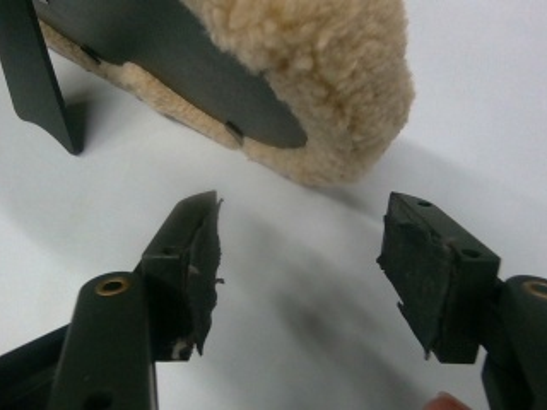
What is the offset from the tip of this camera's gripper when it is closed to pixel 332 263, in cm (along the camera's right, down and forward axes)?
(1.7, 1.4, 3.0)

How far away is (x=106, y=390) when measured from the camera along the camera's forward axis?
0.048 m

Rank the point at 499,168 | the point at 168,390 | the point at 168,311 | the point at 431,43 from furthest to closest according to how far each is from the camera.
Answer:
the point at 431,43 → the point at 499,168 → the point at 168,390 → the point at 168,311

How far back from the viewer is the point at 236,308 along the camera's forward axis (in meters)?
0.137

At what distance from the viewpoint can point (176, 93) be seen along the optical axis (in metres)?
0.165

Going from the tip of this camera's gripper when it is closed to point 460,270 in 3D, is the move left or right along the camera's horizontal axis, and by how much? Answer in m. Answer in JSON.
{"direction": "right", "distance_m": 0.029}

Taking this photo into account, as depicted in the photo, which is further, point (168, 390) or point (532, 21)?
point (532, 21)

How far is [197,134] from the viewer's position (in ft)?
0.584

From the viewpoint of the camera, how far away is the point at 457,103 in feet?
0.570

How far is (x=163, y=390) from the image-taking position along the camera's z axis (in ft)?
0.412

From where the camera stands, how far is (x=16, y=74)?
0.171 metres

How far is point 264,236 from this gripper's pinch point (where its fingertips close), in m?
0.039

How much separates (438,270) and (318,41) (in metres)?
0.051

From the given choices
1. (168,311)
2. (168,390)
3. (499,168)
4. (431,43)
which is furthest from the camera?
(431,43)

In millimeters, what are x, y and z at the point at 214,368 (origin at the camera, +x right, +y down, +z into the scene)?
(-21, 57, 128)

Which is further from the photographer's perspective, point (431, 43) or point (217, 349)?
point (431, 43)

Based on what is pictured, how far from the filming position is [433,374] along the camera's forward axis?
123 millimetres

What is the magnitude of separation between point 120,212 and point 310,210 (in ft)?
0.269

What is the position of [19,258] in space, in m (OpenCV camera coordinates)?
(-0.107, 0.023, 0.153)

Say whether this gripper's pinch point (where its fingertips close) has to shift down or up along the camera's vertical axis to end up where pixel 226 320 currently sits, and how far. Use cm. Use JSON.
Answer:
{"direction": "down", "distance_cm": 3.4}

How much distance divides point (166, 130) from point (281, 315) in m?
0.105

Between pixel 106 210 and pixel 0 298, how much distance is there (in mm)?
53

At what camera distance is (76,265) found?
14.9 centimetres

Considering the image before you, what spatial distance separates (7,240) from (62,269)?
3.3cm

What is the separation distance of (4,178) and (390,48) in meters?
0.184

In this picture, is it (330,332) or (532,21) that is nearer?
(330,332)

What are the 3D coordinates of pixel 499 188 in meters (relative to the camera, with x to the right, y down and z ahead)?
(0.092, -0.007, 0.152)
